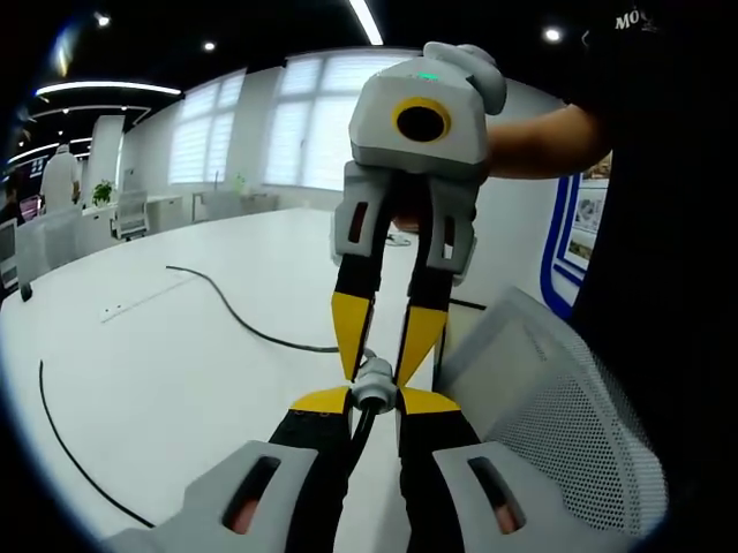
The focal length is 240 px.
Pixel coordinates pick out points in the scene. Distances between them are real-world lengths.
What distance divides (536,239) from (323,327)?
2.39m

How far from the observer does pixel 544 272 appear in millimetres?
1805

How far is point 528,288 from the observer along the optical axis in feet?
7.13

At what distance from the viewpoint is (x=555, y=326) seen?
0.21 m

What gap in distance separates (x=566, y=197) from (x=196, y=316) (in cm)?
238.7

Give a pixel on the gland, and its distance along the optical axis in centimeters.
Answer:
(374, 387), 11.0 centimeters

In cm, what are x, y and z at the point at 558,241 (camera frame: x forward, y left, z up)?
(161.0, -158.0, 32.5)

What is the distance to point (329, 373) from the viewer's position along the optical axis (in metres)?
0.32

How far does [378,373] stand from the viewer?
0.12 metres

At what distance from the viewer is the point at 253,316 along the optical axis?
41.3 centimetres

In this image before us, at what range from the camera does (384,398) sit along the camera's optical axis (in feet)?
0.35

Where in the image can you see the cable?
[363, 436]

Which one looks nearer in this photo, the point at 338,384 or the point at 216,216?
the point at 338,384

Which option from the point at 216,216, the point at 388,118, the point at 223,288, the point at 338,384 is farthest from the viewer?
the point at 216,216

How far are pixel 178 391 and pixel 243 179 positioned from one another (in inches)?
131.78

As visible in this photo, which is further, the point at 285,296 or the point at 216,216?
the point at 216,216

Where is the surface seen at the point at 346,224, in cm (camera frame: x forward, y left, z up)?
(14.3, 1.6, 3.3)

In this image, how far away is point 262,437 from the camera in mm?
199

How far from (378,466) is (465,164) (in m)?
0.27
